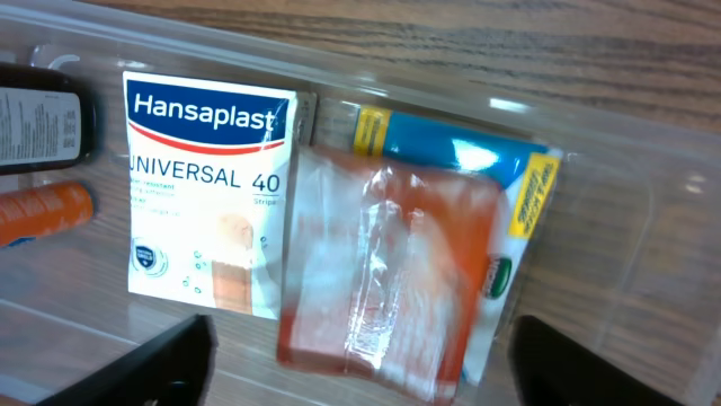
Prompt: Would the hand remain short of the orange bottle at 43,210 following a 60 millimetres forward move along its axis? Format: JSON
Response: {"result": true}

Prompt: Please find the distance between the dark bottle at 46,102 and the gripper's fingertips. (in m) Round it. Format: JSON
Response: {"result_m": 0.19}

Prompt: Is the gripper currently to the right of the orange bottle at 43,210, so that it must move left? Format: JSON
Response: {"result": true}

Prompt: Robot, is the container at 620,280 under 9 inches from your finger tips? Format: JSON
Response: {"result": true}

